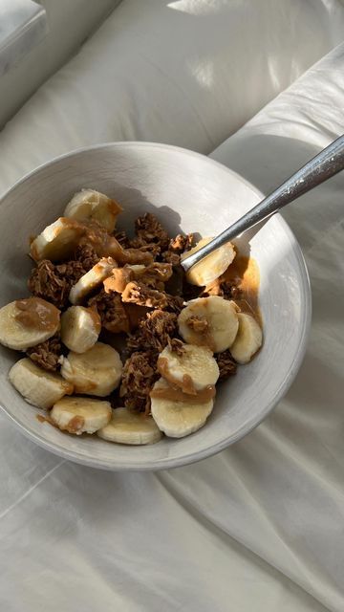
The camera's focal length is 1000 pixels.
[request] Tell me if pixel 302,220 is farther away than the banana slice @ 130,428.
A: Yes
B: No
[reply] A
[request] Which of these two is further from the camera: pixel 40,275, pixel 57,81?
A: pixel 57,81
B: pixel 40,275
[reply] A
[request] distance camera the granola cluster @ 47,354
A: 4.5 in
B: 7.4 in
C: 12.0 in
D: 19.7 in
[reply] D
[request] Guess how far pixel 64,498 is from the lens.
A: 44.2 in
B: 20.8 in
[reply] B
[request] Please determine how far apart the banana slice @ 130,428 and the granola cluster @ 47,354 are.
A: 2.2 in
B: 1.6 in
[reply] A
